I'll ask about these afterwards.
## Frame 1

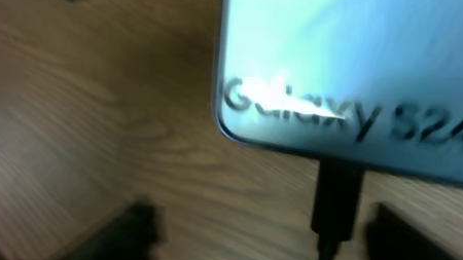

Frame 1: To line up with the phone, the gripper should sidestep right.
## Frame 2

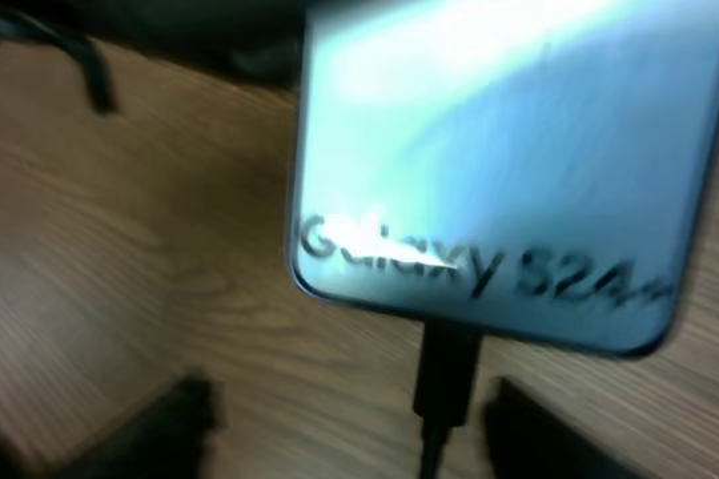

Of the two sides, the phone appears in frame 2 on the right.
